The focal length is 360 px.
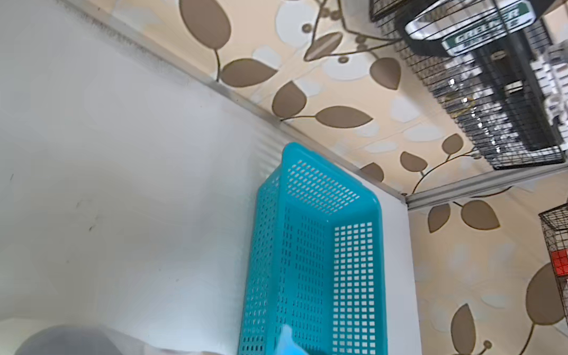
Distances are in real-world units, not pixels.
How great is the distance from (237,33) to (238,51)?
0.04 m

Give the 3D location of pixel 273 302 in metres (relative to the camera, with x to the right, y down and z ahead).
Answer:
(-0.015, 0.149, 0.446)

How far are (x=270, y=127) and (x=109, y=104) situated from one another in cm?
30.3

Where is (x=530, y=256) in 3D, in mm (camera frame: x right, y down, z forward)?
(556, 168, 824)

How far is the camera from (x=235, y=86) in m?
0.66

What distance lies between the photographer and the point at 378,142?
811mm

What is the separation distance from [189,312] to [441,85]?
410 millimetres

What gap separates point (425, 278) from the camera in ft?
3.20

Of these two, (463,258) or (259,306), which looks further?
(463,258)

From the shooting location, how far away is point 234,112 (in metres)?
0.64

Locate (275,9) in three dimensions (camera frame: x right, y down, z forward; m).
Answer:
(-0.014, -0.227, 0.519)

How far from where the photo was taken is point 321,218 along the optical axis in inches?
28.15

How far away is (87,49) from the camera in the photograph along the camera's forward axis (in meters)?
0.47

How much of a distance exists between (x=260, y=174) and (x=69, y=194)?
0.31 metres

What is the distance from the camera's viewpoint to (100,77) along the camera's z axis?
477 millimetres

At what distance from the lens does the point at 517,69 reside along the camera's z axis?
38.0 cm

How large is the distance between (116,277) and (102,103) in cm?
21.7

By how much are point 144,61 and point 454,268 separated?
0.85m

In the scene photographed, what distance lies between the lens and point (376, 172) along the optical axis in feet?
3.06

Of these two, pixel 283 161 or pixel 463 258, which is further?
pixel 463 258

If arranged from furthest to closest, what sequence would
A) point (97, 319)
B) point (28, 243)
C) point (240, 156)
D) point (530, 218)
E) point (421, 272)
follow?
point (421, 272)
point (530, 218)
point (240, 156)
point (97, 319)
point (28, 243)

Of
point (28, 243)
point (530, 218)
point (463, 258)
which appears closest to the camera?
point (28, 243)

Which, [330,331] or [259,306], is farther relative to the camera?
[330,331]
